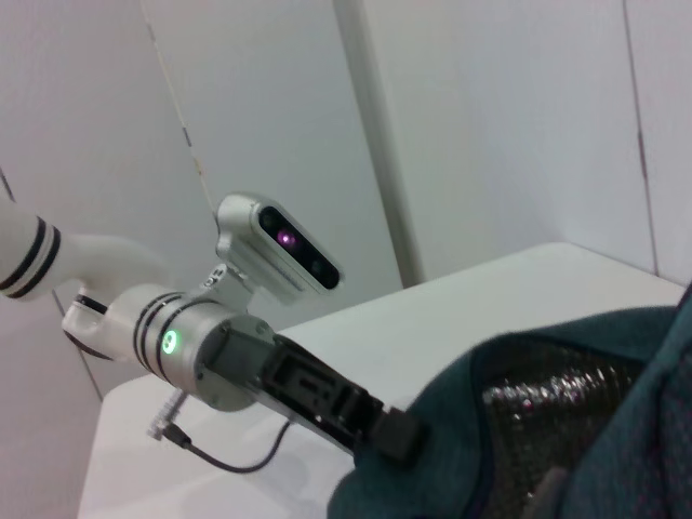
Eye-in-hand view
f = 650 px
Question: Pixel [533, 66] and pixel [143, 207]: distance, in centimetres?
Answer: about 84.5 centimetres

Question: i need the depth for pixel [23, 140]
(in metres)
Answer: about 1.210 metres

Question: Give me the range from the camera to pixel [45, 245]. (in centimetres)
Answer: about 43.4 centimetres

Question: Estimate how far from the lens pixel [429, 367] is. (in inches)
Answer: about 25.2 inches

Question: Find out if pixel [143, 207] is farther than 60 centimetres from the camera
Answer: yes

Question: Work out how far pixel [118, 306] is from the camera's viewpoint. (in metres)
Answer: about 0.428 metres

